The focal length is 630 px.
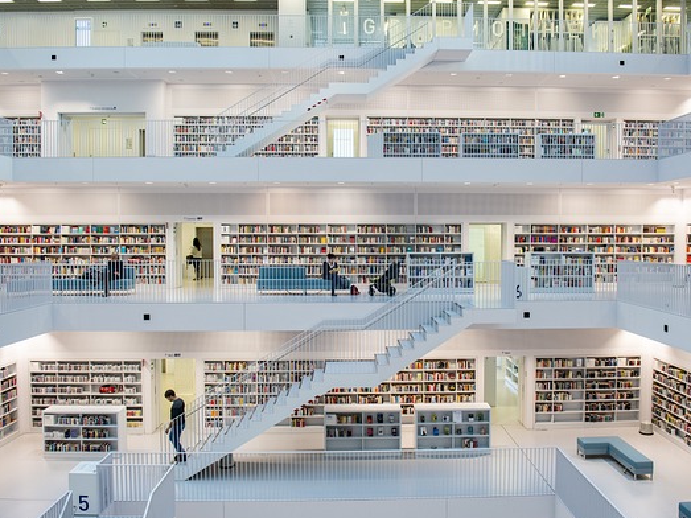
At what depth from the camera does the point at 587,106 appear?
48.8 feet

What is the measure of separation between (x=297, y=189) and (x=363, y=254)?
2.13m

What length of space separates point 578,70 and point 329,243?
22.2 feet

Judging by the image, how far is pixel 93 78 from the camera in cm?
1491

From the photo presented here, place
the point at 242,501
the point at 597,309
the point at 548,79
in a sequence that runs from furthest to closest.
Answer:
the point at 548,79
the point at 597,309
the point at 242,501

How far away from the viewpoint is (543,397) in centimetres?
1339

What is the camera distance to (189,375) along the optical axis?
17.1 m

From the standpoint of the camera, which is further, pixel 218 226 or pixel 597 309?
pixel 218 226

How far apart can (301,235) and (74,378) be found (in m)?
5.76

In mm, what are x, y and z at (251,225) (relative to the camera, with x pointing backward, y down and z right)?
(-14652, -778, -2159)

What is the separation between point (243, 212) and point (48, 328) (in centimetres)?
484

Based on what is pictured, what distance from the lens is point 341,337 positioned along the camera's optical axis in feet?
42.8

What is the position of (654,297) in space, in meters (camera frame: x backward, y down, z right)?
(-10.42, 0.66, 5.24)

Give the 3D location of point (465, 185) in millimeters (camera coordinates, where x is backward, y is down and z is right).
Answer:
(-13665, -1606, 2637)

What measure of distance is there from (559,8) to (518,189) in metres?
4.81

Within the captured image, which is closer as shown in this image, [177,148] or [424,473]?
[424,473]

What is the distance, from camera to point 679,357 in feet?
40.1

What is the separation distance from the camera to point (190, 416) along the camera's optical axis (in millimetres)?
12562

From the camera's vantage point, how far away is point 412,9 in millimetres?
15826

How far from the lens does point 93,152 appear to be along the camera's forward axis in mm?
14860

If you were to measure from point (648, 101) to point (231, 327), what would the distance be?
11.2m

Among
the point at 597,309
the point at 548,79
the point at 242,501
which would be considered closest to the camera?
the point at 242,501
